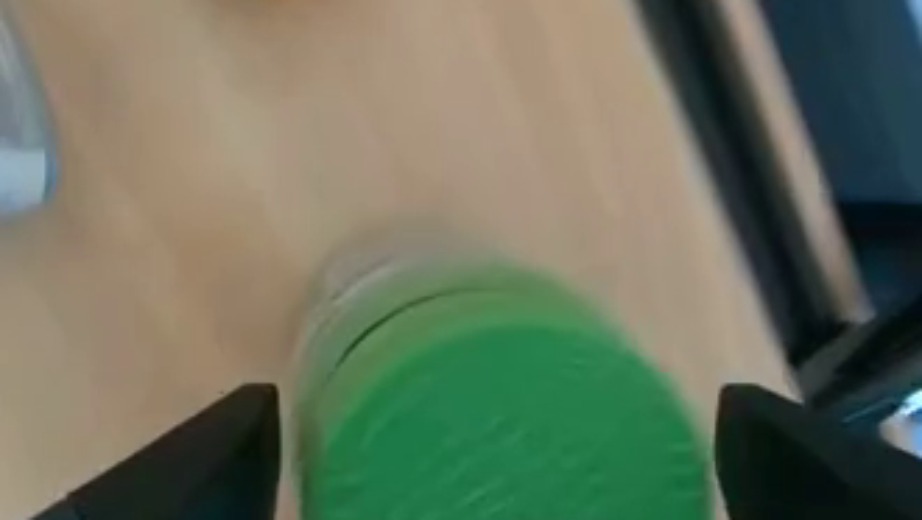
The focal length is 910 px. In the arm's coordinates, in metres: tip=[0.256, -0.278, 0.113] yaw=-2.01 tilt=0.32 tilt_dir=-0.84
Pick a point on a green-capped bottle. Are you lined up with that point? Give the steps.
Green-capped bottle: at (493, 476)
Where the gripper would land: (485, 445)
Offset right in the image ≈ -0.003 m
Offset up in the image ≈ 0.001 m
Image right, in the arm's axes = (cos(yaw), sin(yaw)) = (cos(-2.01), sin(-2.01)) = (-0.425, -0.905)
Image up, in the arm's axes = (-sin(yaw), cos(yaw)) = (0.905, -0.425)
Move = offset right · image right + offset up · image up = -0.003 · (-0.425, -0.905) + 0.001 · (0.905, -0.425) = (0.002, 0.002) m
Goal = tip + move = (0.256, -0.278) + (0.002, 0.002) = (0.258, -0.276) m
Distance to move = √(0.002² + 0.002²) = 0.003 m
Lined up (within 0.02 m)? 0.003 < 0.02, so yes
